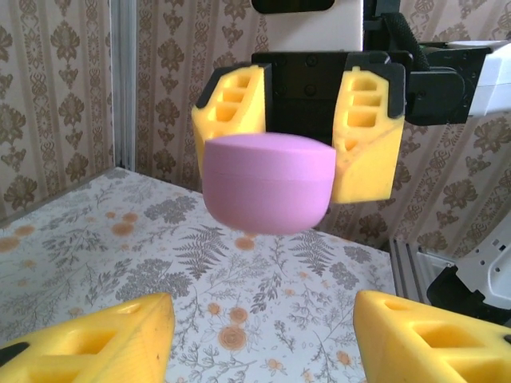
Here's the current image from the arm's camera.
Which gripper-frame move puts the fingers right at the pink pebble-shaped charging case at (x=268, y=181)? Report lengths in centimeters. Answer in a sentence. -> Expressed in the hand's own frame, the displacement to the pink pebble-shaped charging case at (x=268, y=181) is 0.1 centimetres right, 4.1 centimetres up and 0.0 centimetres back.
